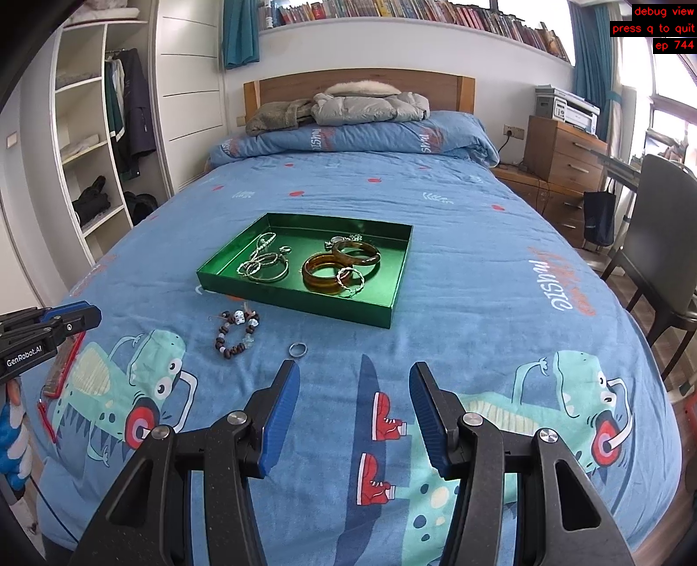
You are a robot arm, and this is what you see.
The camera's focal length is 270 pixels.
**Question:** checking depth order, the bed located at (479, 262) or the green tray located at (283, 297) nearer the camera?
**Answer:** the green tray

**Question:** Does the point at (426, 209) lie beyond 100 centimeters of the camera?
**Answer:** no

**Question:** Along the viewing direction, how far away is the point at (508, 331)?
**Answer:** 30.2 centimeters

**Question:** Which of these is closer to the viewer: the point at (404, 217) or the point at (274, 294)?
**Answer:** the point at (274, 294)

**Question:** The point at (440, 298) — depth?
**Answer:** 35.5 centimeters

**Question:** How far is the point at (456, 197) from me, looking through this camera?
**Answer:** 69.4 centimeters

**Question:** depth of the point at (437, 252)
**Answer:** 44.6 centimeters

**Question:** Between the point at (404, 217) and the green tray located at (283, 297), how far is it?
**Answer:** 35.4 centimeters

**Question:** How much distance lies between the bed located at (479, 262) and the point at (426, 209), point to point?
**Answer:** 24.1 centimeters

